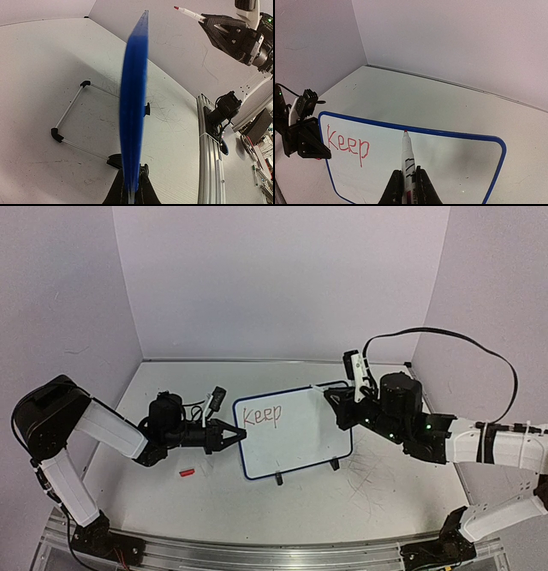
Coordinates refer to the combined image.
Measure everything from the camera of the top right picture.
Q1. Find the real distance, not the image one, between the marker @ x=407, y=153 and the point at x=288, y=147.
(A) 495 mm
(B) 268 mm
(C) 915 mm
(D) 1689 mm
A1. (B) 268 mm

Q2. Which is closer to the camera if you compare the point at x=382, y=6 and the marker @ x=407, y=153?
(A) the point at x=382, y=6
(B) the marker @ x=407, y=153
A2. (B) the marker @ x=407, y=153

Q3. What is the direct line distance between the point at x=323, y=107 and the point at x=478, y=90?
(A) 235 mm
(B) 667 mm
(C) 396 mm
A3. (B) 667 mm

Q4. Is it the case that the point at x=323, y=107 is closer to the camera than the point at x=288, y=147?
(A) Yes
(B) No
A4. (B) No

